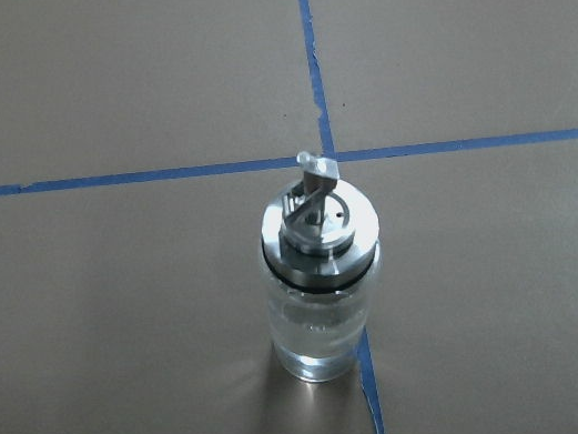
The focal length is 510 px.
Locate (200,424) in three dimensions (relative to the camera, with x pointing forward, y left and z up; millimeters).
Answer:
(340, 59, -139)

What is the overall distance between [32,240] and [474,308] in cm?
34.7

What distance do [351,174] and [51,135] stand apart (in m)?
0.27

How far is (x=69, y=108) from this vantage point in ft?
1.56

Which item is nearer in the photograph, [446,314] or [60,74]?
[446,314]

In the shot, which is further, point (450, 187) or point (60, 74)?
point (60, 74)

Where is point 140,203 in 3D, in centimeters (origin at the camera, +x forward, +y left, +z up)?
(42.5, 12.4, 1.1)

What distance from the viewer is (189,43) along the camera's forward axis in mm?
515

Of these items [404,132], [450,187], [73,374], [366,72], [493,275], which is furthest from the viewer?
[366,72]

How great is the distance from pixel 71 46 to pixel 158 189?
0.20m

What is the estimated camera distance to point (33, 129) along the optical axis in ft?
1.52

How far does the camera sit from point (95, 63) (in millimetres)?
504

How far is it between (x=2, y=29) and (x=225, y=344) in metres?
0.41

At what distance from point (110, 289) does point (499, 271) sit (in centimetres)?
29.6

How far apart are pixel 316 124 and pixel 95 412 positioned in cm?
29.2

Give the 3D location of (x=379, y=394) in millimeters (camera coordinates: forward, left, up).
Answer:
(348, -62, -121)

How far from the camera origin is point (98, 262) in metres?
0.40

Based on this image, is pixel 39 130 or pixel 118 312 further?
pixel 39 130

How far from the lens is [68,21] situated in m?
0.53

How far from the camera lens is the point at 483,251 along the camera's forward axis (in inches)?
15.75

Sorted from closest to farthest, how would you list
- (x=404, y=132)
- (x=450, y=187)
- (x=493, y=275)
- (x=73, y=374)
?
(x=73, y=374)
(x=493, y=275)
(x=450, y=187)
(x=404, y=132)

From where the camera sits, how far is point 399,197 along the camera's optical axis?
425 mm

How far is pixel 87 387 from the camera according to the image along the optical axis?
0.35 m
